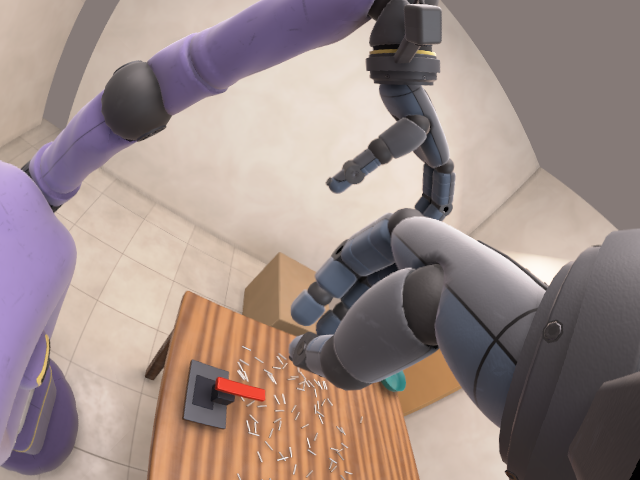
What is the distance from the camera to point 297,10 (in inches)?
6.70

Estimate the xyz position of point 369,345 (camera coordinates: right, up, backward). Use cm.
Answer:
(1.4, -3.0, -7.5)

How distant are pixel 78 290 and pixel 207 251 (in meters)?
1.091

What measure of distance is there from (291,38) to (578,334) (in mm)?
253

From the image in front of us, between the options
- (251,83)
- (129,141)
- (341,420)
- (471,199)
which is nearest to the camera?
(129,141)

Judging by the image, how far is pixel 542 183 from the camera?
208.0 cm

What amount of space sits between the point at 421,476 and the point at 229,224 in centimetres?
270.9

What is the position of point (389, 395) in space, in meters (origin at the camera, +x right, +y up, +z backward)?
(0.342, -0.764, -1.202)

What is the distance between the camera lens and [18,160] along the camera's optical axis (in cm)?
110.0

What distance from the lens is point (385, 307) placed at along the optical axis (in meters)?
0.073

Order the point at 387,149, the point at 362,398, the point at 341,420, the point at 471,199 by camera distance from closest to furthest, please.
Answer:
1. the point at 387,149
2. the point at 341,420
3. the point at 362,398
4. the point at 471,199

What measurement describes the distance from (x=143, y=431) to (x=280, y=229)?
178.8 cm

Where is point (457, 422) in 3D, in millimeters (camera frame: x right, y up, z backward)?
(1110, -1474, -1735)

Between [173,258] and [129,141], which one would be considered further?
[173,258]

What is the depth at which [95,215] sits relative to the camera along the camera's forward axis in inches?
58.20

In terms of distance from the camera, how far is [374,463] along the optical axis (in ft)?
2.725

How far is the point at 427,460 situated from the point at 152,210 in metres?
3.043

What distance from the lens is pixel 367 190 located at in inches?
85.69

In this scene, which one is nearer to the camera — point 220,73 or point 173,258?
point 220,73

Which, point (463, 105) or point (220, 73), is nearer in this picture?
point (220, 73)

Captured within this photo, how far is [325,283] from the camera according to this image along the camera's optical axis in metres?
0.143

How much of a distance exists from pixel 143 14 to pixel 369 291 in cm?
215.6

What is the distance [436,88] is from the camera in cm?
169.7
